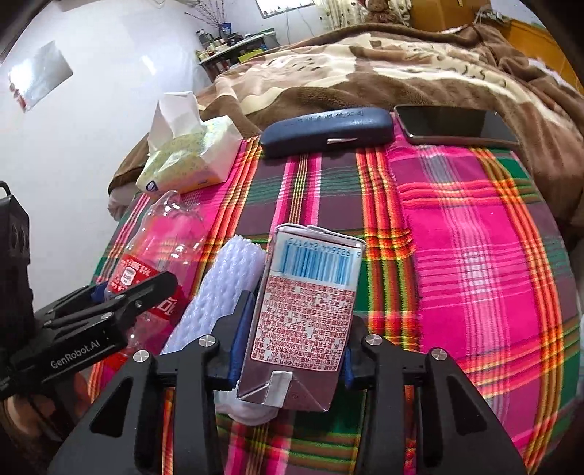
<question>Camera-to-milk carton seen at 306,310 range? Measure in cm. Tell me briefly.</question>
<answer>Roughly 8.3 cm.</answer>
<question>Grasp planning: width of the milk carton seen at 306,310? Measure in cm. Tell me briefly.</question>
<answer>3.8 cm, roughly.</answer>
